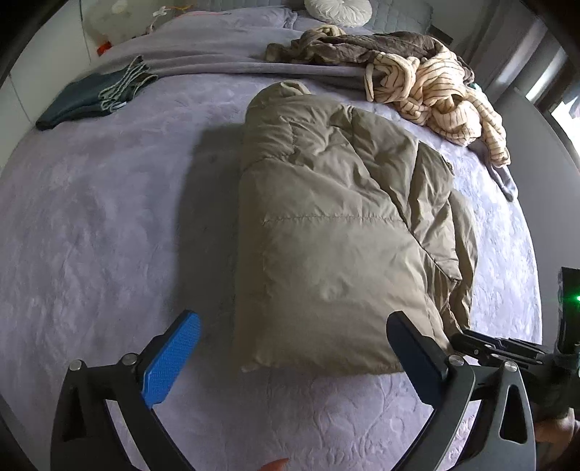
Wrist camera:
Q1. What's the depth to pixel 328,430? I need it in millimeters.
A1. 189 mm

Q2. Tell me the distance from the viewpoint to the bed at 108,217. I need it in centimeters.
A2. 24 cm

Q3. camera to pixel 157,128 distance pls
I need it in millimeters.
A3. 310 mm

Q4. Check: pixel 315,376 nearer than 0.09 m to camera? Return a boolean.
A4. false

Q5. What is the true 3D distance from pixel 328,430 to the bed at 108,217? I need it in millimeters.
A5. 389 mm

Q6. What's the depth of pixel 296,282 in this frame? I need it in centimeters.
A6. 17 cm

